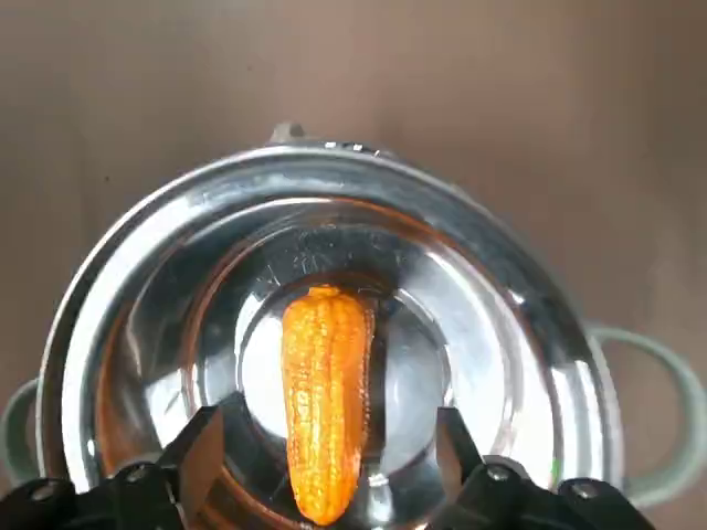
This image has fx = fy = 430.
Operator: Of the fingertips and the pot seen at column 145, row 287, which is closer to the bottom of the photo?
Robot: the fingertips
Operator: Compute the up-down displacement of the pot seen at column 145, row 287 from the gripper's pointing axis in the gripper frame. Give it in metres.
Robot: 0.039 up
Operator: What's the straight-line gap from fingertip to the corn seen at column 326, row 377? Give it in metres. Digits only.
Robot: 0.052
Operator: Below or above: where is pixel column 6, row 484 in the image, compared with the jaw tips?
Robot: below
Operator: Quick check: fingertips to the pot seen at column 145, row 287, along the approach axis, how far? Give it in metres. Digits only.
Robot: 0.050
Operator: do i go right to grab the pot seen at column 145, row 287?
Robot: nope
